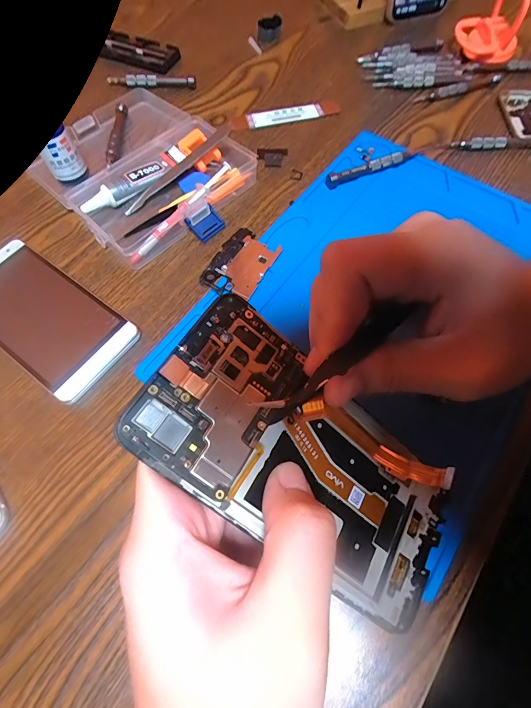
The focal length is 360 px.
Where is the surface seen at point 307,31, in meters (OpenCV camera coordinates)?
(0.051, -0.390, 0.430)

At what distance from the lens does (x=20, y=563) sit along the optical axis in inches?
8.14

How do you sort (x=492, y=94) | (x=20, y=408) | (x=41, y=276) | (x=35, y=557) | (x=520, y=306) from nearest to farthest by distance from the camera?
(x=520, y=306), (x=35, y=557), (x=20, y=408), (x=41, y=276), (x=492, y=94)

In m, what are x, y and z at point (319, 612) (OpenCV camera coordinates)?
(0.016, 0.077, 0.106)

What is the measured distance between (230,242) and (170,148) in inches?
4.88

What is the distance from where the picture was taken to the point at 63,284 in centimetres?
27.3

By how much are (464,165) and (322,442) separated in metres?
0.329

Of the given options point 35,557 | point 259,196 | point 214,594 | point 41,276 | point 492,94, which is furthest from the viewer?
point 492,94

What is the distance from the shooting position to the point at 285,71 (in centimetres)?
40.5

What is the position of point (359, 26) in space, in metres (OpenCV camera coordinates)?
(0.114, -0.399, 0.433)

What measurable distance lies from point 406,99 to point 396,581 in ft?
1.444

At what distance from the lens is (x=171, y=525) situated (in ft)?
0.372

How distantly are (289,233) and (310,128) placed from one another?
14.6cm

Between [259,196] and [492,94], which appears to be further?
[492,94]

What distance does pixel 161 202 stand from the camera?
320 millimetres

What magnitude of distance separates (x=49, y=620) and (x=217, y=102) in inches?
18.09

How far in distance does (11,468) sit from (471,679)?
509 millimetres

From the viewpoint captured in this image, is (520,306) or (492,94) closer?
(520,306)

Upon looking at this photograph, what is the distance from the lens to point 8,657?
19.0cm

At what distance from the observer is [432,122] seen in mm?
367

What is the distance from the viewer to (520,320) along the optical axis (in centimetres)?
15.0

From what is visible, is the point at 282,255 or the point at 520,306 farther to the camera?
the point at 282,255

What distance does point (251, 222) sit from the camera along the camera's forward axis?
311mm
